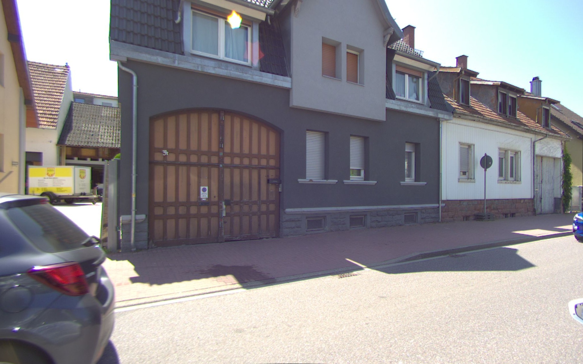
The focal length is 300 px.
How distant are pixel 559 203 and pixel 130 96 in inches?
946

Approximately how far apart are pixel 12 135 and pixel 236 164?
10.2 metres

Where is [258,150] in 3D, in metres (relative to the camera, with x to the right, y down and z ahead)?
(-1.04, -0.96, 8.79)

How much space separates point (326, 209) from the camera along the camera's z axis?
31.8 ft

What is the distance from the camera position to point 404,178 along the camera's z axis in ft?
39.6

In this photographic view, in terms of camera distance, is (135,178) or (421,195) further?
(421,195)

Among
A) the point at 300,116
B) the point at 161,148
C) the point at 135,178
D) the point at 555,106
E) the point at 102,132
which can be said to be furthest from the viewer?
the point at 555,106

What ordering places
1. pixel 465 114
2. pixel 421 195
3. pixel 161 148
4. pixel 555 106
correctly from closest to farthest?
pixel 161 148
pixel 421 195
pixel 465 114
pixel 555 106

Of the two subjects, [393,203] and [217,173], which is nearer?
[217,173]

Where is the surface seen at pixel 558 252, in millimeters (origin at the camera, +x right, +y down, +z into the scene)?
(6407, 1598, 7234)

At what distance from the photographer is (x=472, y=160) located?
14.1 meters

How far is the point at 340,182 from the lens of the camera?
32.7ft

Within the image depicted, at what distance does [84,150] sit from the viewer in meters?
20.7

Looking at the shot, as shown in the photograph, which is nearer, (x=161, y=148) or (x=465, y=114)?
(x=161, y=148)

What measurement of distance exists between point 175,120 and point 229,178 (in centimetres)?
199

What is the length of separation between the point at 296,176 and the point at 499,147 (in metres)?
12.6

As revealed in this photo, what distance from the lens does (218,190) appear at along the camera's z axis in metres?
8.13

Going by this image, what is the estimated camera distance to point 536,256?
6867mm

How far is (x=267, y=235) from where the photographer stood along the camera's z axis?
885 centimetres

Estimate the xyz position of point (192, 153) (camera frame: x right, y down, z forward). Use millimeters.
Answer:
(-2644, -761, 7822)

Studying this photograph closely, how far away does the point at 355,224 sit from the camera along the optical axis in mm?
10493

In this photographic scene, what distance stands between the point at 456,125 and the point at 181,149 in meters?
11.8

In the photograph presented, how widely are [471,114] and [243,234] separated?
37.5 ft
